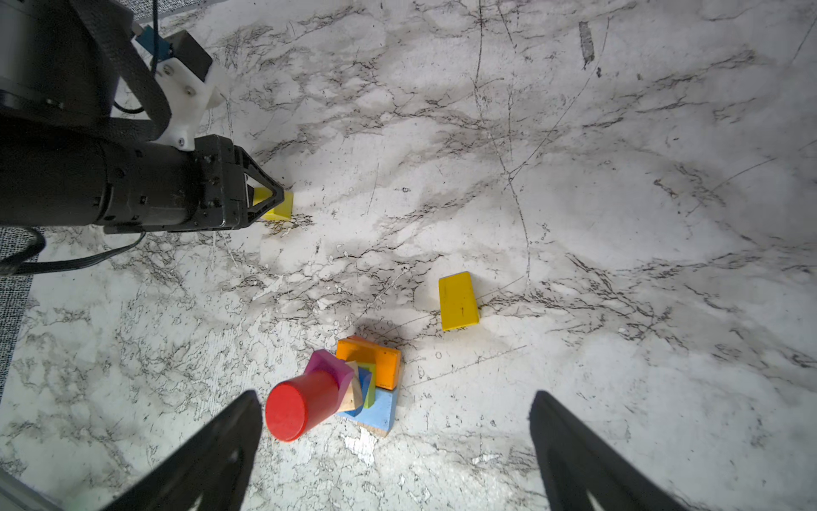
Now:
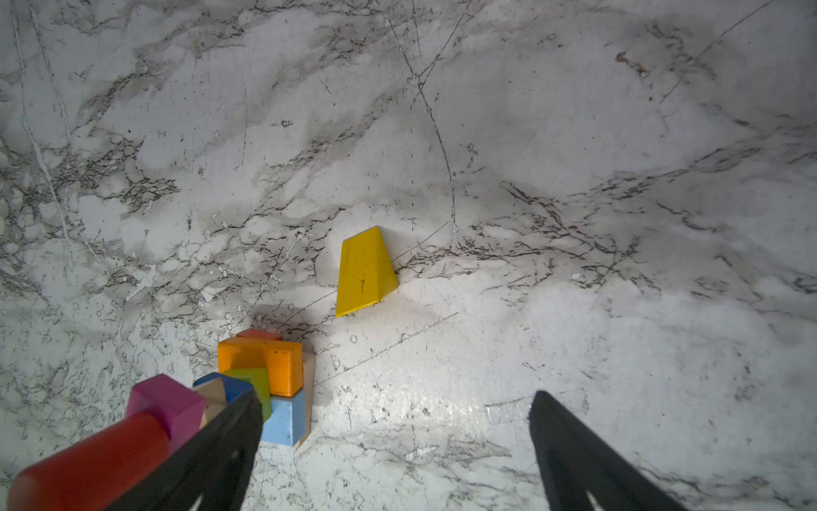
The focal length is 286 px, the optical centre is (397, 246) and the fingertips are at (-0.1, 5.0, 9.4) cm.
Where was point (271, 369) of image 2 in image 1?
[379, 366]
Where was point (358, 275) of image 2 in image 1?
[458, 304]
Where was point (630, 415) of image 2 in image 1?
[665, 448]
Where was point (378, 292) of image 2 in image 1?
[475, 318]
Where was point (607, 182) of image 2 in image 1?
[647, 264]
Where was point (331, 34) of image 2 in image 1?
[447, 137]
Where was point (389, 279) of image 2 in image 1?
[477, 311]
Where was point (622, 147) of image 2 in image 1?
[658, 242]
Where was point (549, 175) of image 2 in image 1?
[603, 253]
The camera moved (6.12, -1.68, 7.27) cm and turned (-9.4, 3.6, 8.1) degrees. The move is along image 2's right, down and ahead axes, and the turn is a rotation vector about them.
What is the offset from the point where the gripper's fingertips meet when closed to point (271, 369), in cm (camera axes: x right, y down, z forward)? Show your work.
Match in image 1: (379, 366)
Lens distortion: small
Without the rotation = (379, 366) rotated by (9.4, -3.6, -8.1) degrees = (375, 317)
Parallax in x = 375 - 271 = 104 px
Pixels from centre = 375 - 397 = -22 px
Depth = (focal length * move right - pixels from centre * move ahead) / parallax = (286 * 6.12 - (-22) * 7.27) / 104 = (1750.32 - (-159.94)) / 104 = 1910.26 / 104 = 18.4 cm
Right of the camera: about -8.1 cm
Down from the camera: about 7.5 cm
From the fingertips = (right, down, depth) - fingertips = (-8.1, 7.5, 18.4) - (-0.1, 5.0, 9.4) = (-8.0, 2.5, 9.0) cm
Would the fingertips close on that exact spot? no
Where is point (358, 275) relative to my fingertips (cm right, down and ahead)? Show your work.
Match in image 1: (458, 304)
Lens distortion: small
Without the rotation = (458, 304) rotated by (9.4, -3.6, -8.1) degrees = (443, 248)
Parallax in x = 443 - 358 = 85 px
Pixels from centre = 443 - 397 = 46 px
Depth = (focal length * move right - pixels from centre * move ahead) / parallax = (286 * 6.12 - 46 * 7.27) / 85 = (1750.32 - 334.42) / 85 = 1415.9 / 85 = 16.7 cm
Right of the camera = (x - centre x) * depth / focal length = (358 - 397) * 16.7 / 286 = -2.3 cm
Down from the camera = (y - centre y) * depth / focal length = (275 - 246) * 16.7 / 286 = 1.7 cm
From the fingertips = (right, down, depth) - fingertips = (-2.3, 1.7, 16.7) - (-0.1, 5.0, 9.4) = (-2.2, -3.3, 7.3) cm
Would the fingertips close on that exact spot? no
